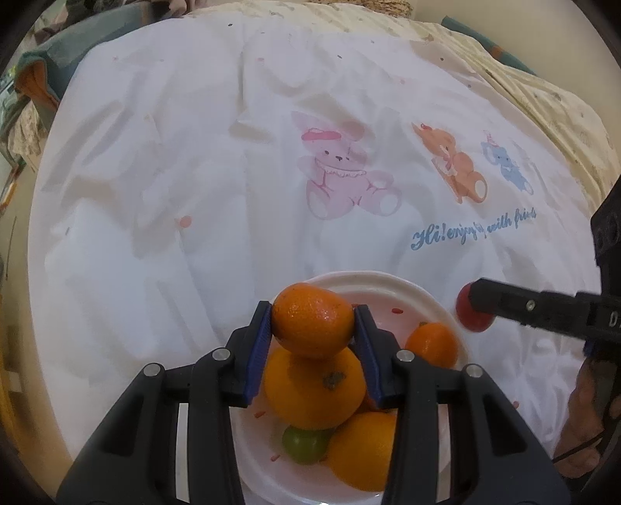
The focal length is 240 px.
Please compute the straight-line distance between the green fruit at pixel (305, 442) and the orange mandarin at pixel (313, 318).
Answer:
About 0.095 m
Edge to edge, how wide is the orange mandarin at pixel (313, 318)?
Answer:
About 0.039 m
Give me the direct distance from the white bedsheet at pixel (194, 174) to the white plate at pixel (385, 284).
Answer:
About 0.190 m
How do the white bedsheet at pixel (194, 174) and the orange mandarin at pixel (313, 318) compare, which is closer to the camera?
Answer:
The orange mandarin
